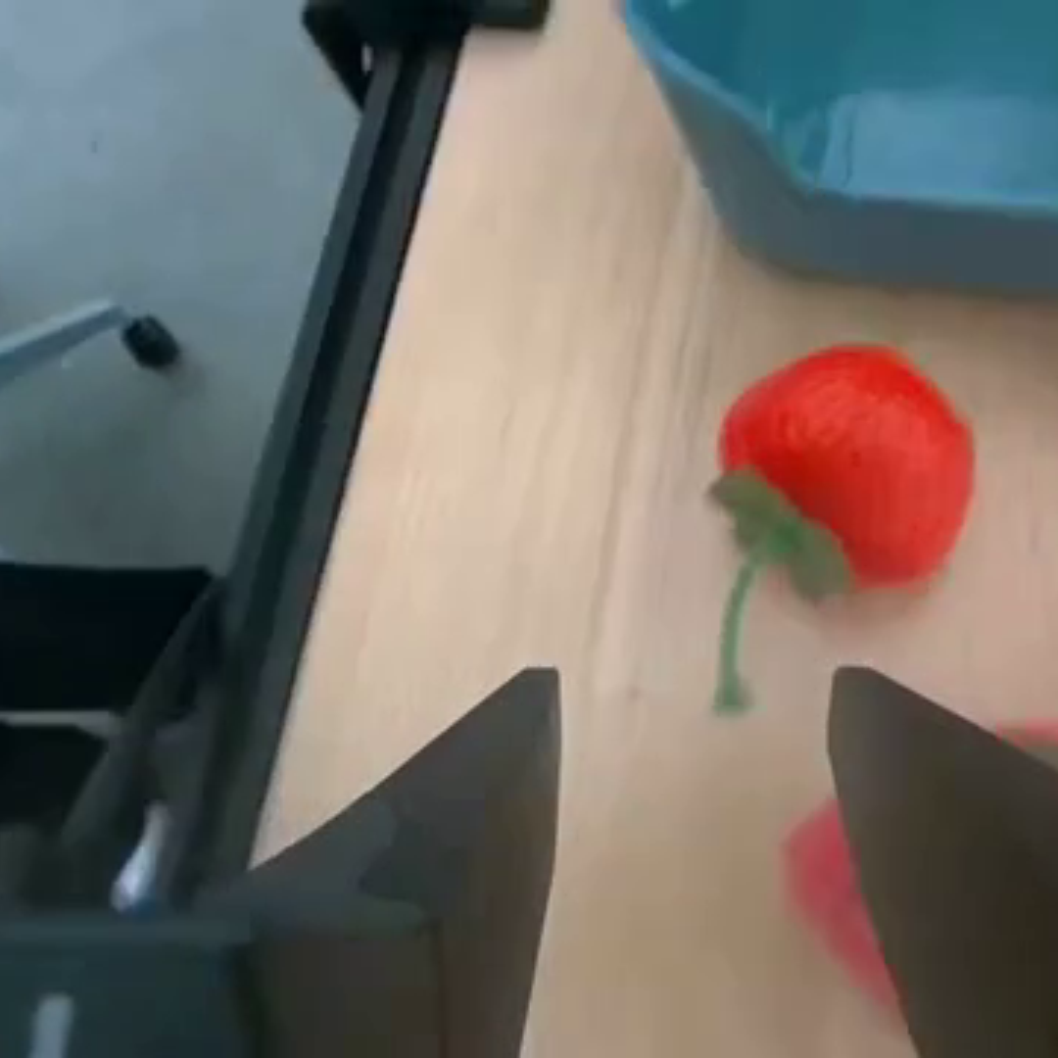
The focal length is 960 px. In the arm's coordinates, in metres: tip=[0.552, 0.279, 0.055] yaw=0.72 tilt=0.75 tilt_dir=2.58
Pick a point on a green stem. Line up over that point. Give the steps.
Green stem: pixel (736, 639)
Spot straight below the gripper: (766, 758)
Gap right in the image ≈ -0.004 m
Gap up in the image ≈ 0.021 m
Image right, in the arm's axes = (cos(yaw), sin(yaw)) = (cos(0.72), sin(0.72)) = (0.752, 0.659)
Image up, in the arm's axes = (-sin(yaw), cos(yaw)) = (-0.659, 0.752)
Move = gap right × image right + gap up × image up = -0.004 × (0.752, 0.659) + 0.021 × (-0.659, 0.752) = (-0.017, 0.013) m
New position = tip + move = (0.552, 0.279) + (-0.017, 0.013) = (0.535, 0.292) m
Distance to move = √((-0.017)² + 0.013²) = 0.021 m
Lined up already (within 0.02 m)? 0.021 ≥ 0.02, so no
